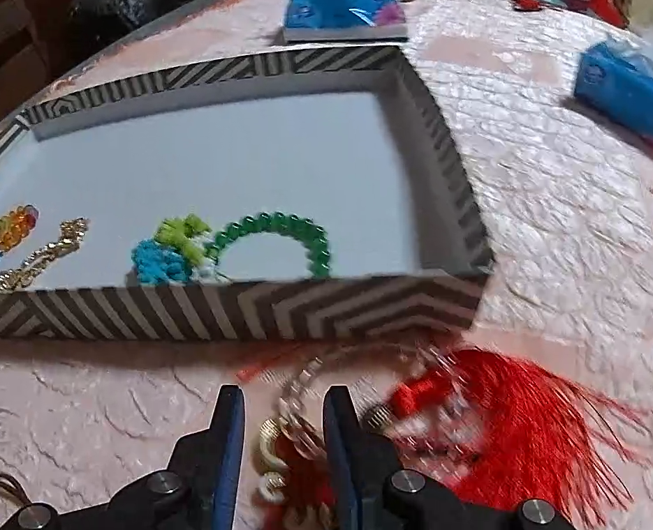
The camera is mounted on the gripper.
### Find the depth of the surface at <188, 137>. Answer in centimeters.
28.1 cm

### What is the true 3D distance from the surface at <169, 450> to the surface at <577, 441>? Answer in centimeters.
14.6 cm

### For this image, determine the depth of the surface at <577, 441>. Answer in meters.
0.125 m

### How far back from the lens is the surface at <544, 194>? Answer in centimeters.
22.3 cm

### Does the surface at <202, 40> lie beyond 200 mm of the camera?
yes

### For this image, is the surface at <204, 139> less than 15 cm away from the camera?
no

